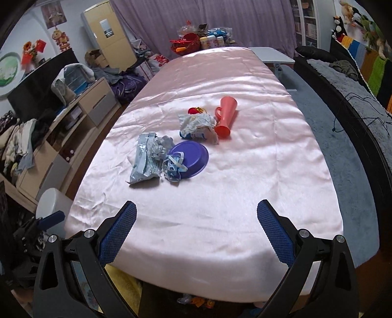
Is the coral cup at pixel (226, 117) more than 6.7 centimetres wide, edge to edge? Answer: No
Find the real distance, not the image one, between the coral cup at pixel (226, 117) and the crumpled white wrapper at pixel (196, 123). Answer in centimetres. Answer: 5.7
